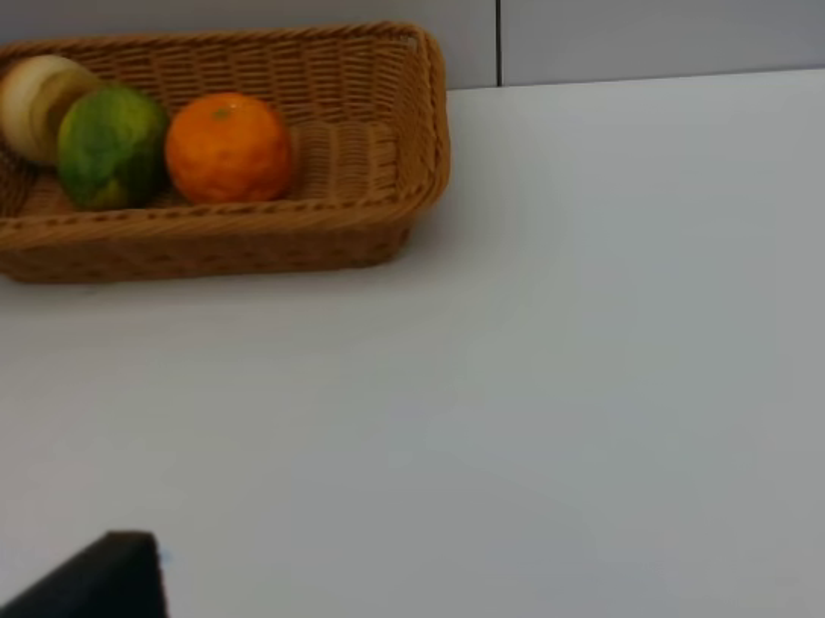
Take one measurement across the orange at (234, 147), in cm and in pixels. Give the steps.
Real span ≈ 7.0 cm
Edges: (166, 147), (290, 147)
Apparent span = 290 - 166 = 124 px
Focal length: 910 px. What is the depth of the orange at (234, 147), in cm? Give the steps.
Depth = focal length × real span / apparent span = 910 × 7.0 / 124 = 51.4 cm
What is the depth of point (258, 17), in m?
0.62
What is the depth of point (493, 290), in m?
0.53
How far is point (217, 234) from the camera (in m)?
0.48
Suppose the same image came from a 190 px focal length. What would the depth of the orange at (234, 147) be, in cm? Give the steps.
Depth = focal length × real span / apparent span = 190 × 7.0 / 124 = 10.7 cm
